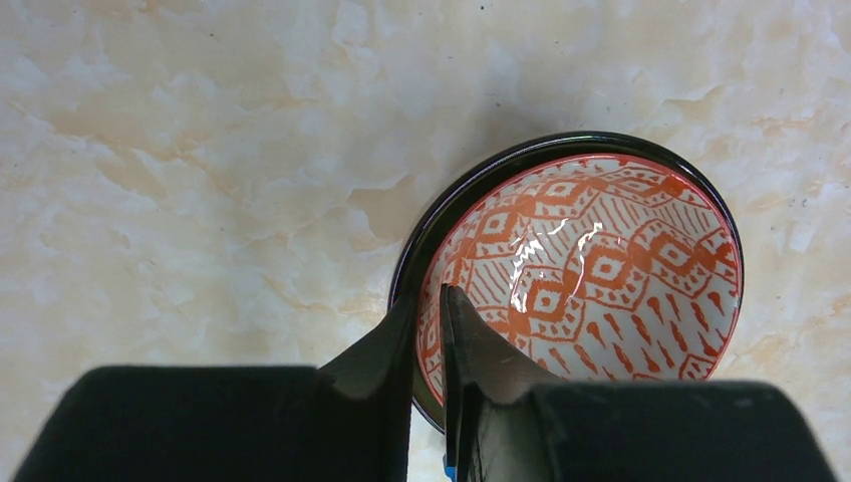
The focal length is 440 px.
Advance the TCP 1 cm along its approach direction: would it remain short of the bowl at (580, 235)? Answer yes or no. yes
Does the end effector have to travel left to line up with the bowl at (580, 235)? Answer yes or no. no
